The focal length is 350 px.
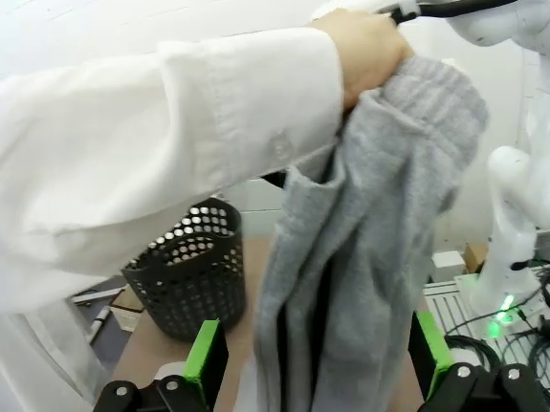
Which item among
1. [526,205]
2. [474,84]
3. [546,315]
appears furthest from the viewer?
[474,84]

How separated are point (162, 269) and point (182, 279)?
4.0 cm

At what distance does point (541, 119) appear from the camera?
0.45 m

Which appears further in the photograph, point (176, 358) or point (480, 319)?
point (480, 319)

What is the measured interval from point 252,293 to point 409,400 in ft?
1.26

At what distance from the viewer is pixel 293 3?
147.9 cm

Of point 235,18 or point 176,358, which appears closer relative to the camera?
point 176,358

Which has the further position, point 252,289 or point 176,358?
point 252,289

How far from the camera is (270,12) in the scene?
4.928ft

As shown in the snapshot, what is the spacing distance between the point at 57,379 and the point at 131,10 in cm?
174.2

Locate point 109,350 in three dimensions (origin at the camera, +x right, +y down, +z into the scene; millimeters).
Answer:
(-959, 831, 1722)

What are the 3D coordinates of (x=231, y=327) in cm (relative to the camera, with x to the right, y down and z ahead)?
(-8.4, 23.1, 62.8)

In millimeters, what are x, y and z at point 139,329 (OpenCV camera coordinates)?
(-276, 249, 634)

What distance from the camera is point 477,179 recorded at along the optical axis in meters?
1.70

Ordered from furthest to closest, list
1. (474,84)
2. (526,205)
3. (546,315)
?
(474,84)
(546,315)
(526,205)

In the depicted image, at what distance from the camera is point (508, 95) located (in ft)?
4.86

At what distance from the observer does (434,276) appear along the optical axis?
160.8 centimetres

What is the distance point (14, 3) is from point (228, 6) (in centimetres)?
142.8

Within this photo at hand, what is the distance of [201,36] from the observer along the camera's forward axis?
155.9 centimetres

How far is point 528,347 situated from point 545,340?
0.05 meters

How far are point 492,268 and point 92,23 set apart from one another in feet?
6.79

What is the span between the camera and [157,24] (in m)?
1.54

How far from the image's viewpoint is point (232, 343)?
0.59 m
